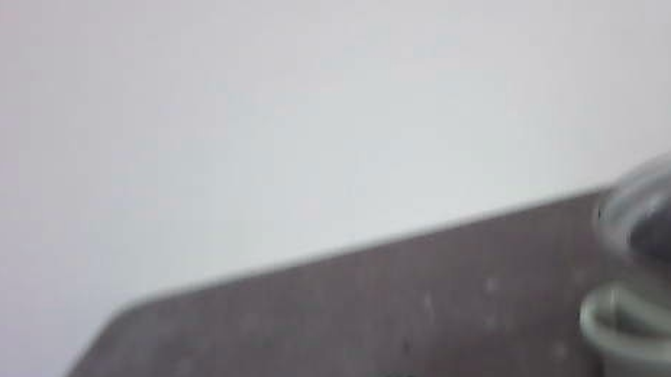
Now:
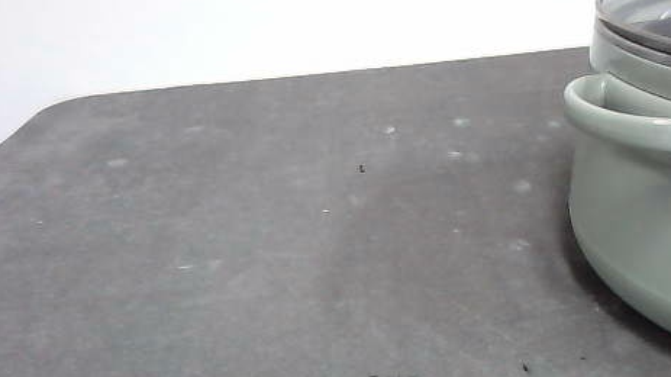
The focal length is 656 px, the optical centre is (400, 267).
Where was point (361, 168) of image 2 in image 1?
[406, 348]
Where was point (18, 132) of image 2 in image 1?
[92, 341]
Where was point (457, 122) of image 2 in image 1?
[489, 286]
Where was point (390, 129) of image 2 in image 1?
[428, 302]
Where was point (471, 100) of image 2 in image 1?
[500, 260]
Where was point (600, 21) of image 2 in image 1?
[601, 233]
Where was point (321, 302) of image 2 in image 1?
out of view
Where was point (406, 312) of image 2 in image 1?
out of view
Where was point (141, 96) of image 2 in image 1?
[198, 290]
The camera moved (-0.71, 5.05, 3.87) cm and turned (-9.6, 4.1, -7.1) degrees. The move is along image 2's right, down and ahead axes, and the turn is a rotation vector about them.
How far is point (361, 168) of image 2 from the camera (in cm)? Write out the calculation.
Match in image 1: (406, 348)
Lens distortion: small
Without the rotation = (406, 348) rotated by (9.6, -4.1, 7.1) degrees = (356, 235)
Disparity in y = 235 - 168 = 67 px
Pixels from centre = 235 - 267 = -32 px
Depth = (focal length · move down - pixels from centre · move ahead) / disparity = (656 · 5.05 - (-32) · 3.87) / 67 = (3312.8 - (-123.84)) / 67 = 3436.64 / 67 = 51.3 cm
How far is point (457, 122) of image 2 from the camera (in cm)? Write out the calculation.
Match in image 1: (489, 286)
Lens distortion: small
Without the rotation = (489, 286) rotated by (9.6, -4.1, 7.1) degrees = (446, 184)
Disparity in y = 184 - 122 = 62 px
Pixels from centre = 184 - 267 = -83 px
Depth = (focal length · move down - pixels from centre · move ahead) / disparity = (656 · 5.05 - (-83) · 3.87) / 62 = (3312.8 - (-321.21)) / 62 = 3634.01 / 62 = 58.6 cm
